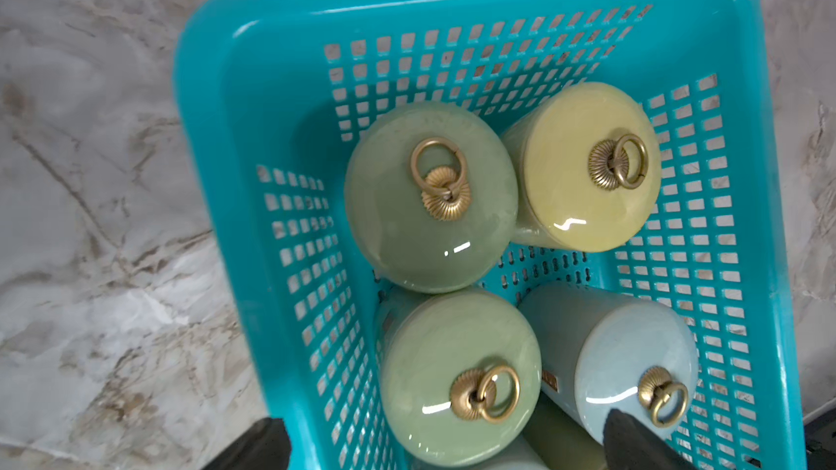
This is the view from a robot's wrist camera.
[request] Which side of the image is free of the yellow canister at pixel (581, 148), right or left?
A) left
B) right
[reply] A
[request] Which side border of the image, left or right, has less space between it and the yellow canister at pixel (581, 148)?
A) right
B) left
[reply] A
